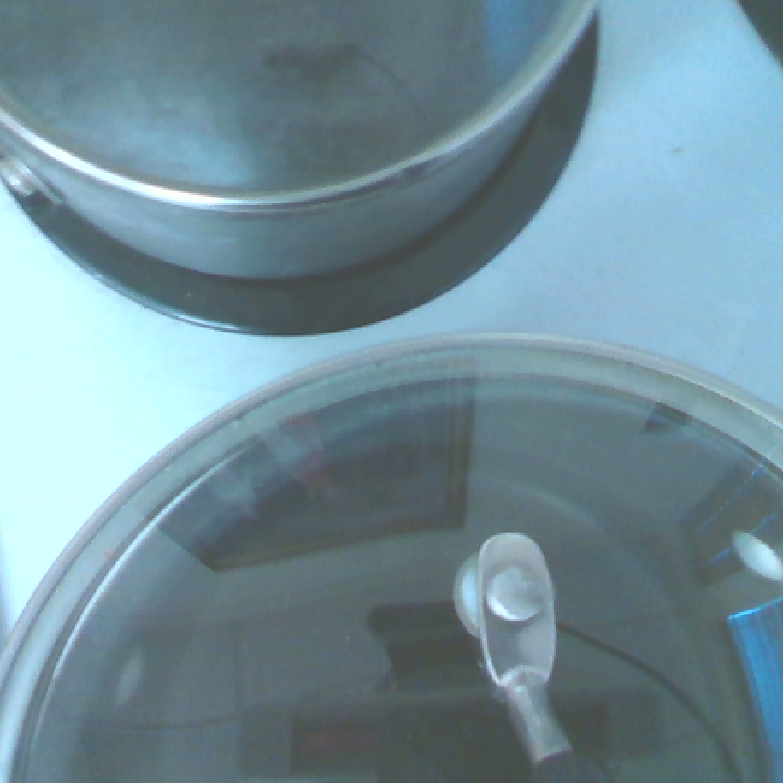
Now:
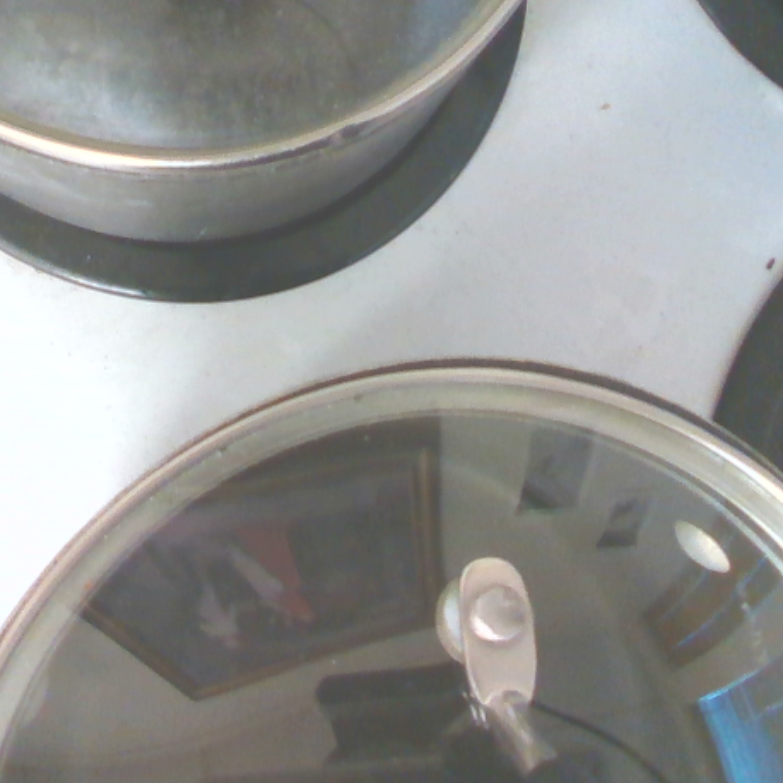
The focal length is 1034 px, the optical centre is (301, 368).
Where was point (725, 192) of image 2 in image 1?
out of view
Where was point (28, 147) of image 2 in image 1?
[129, 190]
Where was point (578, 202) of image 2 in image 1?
[652, 241]
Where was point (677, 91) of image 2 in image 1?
[750, 134]
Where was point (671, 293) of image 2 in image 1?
[746, 327]
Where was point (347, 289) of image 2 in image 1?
[426, 324]
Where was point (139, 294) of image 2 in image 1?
[234, 329]
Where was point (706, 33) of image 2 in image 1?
[778, 78]
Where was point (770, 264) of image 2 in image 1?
out of view
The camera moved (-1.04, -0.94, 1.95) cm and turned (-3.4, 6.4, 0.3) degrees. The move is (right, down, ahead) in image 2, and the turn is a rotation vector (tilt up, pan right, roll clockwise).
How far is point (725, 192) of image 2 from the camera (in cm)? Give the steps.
Match in image 1: out of view, so can't triangulate
Depth by eye ≈ 30.5 cm
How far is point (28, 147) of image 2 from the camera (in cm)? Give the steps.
Match in image 1: (129, 190)
Lens distortion: small
Without the rotation = (129, 190) rotated by (3.4, -6.4, -0.3) degrees = (3, 122)
Disparity in x = 3 - 28 = -25 px
Pixels from centre = 3 - 301 = -298 px
Depth = (focal length · move right - pixels from centre · move ahead) / disparity = (1034 · (-1.04) - (-298) · 1.95) / (-25) = (-1075.36 - (-581.1)) / (-25) = -494.26 / (-25) = 19.8 cm
